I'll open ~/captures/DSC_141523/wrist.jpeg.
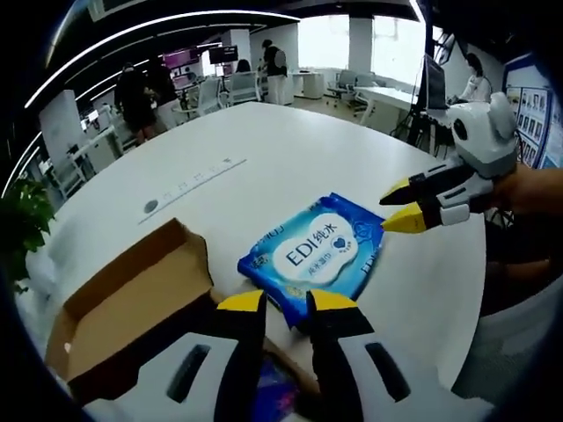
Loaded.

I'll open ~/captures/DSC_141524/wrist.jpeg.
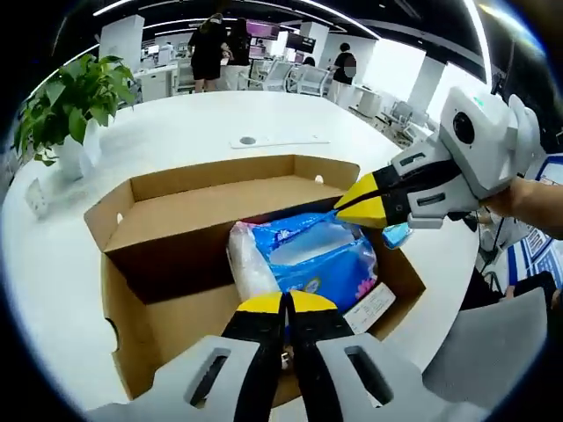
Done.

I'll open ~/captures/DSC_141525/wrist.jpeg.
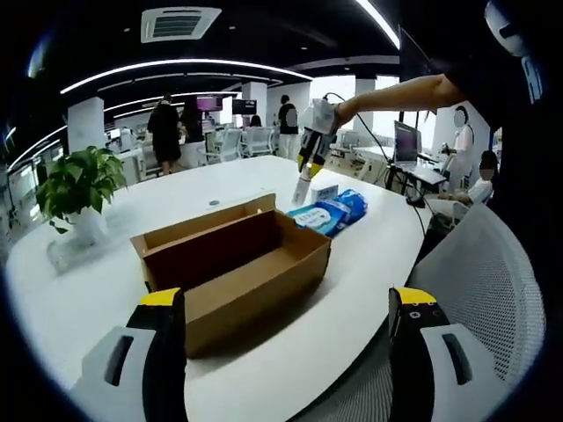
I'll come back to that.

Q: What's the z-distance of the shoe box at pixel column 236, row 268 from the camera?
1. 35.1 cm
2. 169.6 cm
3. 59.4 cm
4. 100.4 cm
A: 1
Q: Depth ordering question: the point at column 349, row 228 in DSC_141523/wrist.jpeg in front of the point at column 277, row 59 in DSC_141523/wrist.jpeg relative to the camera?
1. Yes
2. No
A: 1
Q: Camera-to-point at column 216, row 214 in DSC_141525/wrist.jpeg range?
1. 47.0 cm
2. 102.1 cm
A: 1
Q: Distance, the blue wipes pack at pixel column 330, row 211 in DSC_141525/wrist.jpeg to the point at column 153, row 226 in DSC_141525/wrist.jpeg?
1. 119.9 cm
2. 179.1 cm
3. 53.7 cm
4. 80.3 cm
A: 3
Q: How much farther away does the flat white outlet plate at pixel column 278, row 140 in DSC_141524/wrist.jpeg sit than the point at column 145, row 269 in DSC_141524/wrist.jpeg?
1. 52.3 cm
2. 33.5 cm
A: 2
